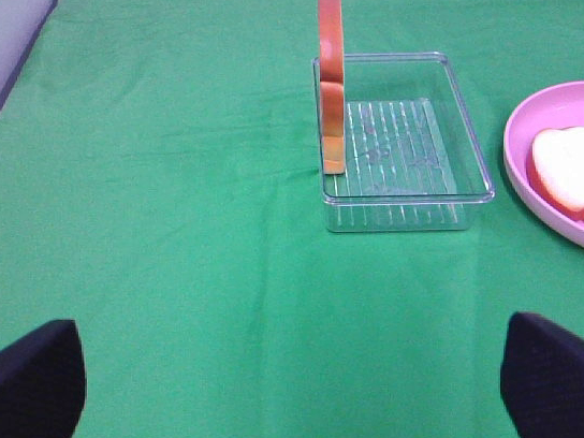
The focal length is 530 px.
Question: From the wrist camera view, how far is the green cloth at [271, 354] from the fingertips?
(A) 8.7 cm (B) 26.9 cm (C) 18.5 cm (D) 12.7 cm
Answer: B

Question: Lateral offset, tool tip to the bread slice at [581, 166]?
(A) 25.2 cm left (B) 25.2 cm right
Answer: B

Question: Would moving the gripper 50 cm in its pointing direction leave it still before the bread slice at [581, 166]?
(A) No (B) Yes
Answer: A

